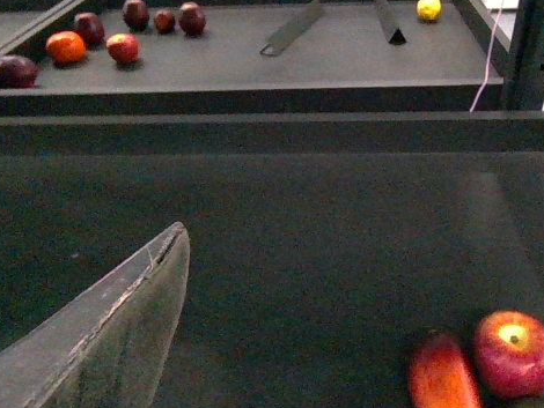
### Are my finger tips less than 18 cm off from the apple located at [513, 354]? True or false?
False.

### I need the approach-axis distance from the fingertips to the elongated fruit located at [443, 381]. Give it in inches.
7.0 in.

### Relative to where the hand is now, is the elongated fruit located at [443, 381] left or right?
Right.

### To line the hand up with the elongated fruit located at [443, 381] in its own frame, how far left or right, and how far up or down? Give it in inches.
3.5 in right, 13.2 in down.

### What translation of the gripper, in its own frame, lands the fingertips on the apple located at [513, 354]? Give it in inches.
6.1 in right, 12.6 in down, 7.8 in forward.

